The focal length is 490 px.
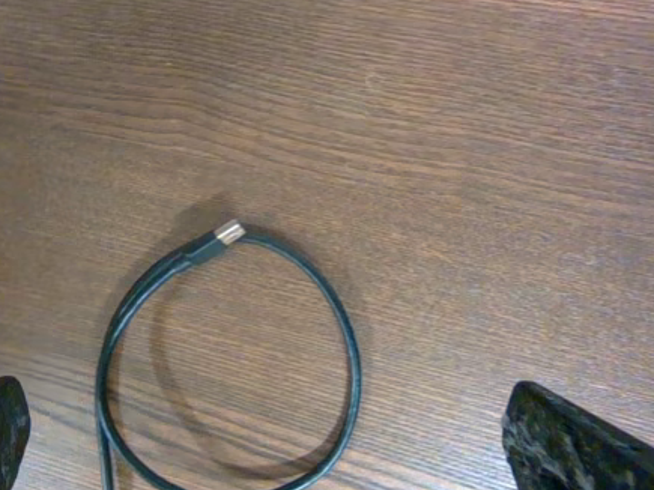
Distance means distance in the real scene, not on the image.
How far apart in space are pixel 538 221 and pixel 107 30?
0.257m

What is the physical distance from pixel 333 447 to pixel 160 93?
0.693ft

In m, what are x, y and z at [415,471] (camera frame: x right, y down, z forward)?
(0.043, 0.112, 0.250)

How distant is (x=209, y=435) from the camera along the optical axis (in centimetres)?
25.3

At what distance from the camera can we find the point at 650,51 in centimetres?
25.9

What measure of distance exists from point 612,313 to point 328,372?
0.458 ft

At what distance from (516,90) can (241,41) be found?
14.7 centimetres

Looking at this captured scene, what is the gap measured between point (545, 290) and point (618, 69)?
4.57 inches

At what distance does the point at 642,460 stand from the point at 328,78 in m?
0.229

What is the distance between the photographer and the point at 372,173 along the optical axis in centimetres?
25.9

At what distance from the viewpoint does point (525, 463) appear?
9.4cm

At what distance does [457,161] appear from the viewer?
258 mm

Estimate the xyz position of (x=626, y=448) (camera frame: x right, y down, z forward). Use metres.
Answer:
(0.041, 0.028, 0.073)

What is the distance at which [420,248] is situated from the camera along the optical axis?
256mm

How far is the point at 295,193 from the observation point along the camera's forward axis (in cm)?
25.9

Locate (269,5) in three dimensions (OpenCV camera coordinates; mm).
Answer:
(-32, -133, 265)

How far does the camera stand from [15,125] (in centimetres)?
26.5

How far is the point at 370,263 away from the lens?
0.840 feet
